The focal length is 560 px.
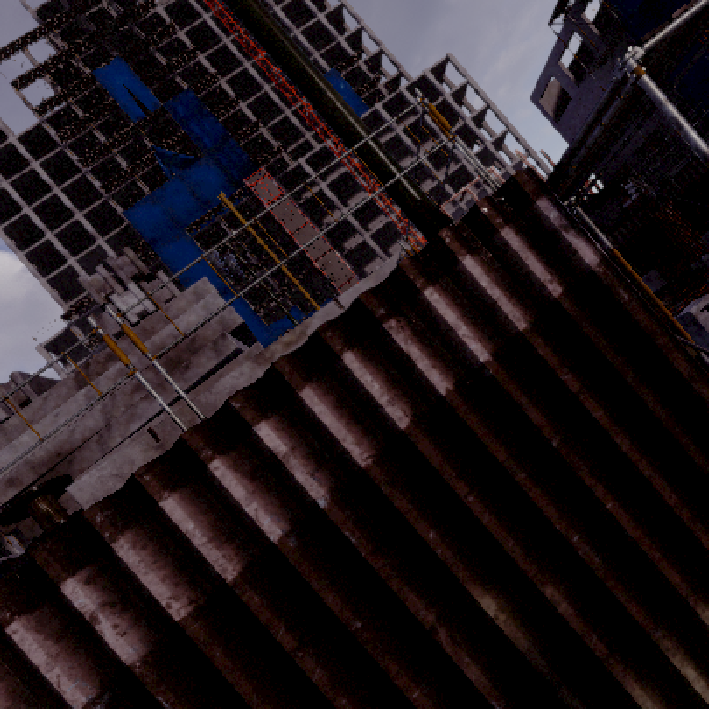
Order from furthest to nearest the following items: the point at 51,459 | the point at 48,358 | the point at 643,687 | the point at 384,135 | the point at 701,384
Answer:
the point at 384,135 > the point at 48,358 > the point at 51,459 > the point at 701,384 > the point at 643,687

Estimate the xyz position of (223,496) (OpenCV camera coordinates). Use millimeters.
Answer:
(-1121, 1276, 5054)

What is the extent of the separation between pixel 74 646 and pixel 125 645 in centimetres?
46

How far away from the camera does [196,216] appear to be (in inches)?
2853

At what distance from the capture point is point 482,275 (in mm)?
5413

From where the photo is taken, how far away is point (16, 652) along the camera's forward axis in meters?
4.81

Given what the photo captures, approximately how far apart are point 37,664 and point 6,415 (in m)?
4.46

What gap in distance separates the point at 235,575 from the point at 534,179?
188 inches

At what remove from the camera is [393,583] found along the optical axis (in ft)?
15.8

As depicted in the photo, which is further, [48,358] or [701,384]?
[48,358]

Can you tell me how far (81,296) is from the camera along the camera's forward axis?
238 ft

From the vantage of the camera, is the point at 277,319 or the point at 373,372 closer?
the point at 373,372

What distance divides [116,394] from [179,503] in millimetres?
3863

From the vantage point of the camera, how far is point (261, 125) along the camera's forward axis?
76953mm

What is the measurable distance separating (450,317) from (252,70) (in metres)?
82.3

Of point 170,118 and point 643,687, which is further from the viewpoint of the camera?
point 170,118

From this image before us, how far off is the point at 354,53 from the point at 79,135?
117 ft

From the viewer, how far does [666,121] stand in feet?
111

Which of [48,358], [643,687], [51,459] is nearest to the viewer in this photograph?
[643,687]

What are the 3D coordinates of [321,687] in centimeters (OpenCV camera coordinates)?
(-27, 287, 463)

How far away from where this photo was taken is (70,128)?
75412 mm

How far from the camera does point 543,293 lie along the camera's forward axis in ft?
17.8

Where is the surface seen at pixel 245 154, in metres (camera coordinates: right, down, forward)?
(-12.45, -23.79, 74.14)
